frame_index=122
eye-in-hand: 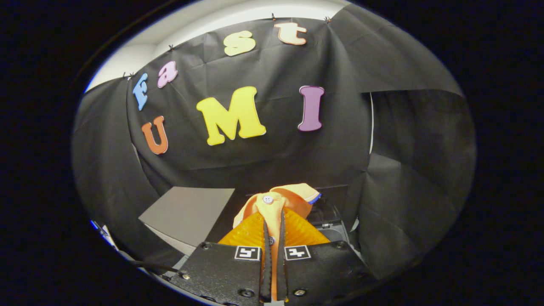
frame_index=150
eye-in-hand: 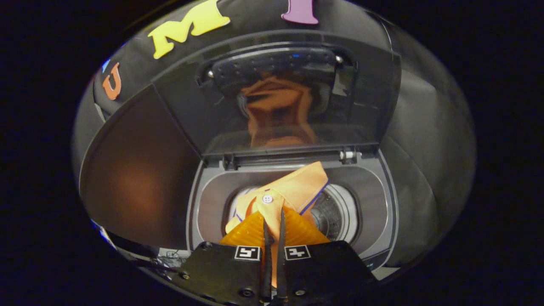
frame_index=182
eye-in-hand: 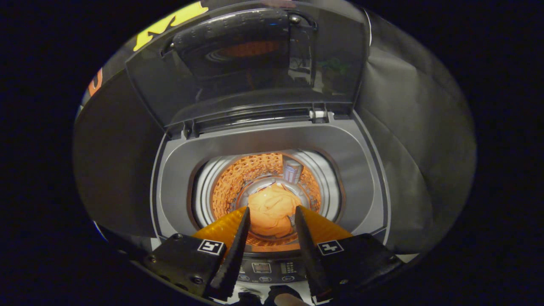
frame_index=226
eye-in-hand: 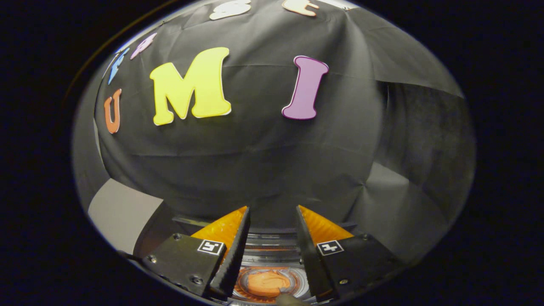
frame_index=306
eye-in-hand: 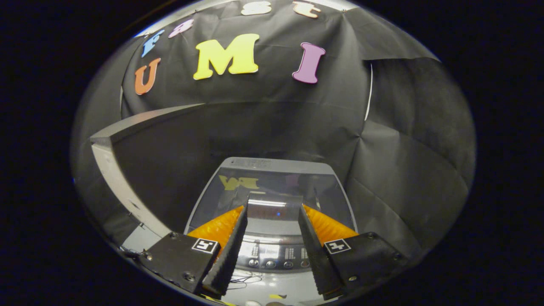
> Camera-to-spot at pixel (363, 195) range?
Approx. 50.3 centimeters
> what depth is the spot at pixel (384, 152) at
Approx. 42.7 centimeters
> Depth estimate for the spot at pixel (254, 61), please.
Approx. 35.9 centimeters
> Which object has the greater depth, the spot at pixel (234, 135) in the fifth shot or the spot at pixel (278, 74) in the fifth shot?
The spot at pixel (234, 135) in the fifth shot
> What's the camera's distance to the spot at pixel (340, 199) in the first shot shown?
Approx. 41.7 centimeters
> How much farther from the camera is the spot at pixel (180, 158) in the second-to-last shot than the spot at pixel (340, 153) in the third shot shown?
29.3 centimeters
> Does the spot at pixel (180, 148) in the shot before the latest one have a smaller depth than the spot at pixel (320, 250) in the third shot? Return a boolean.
False
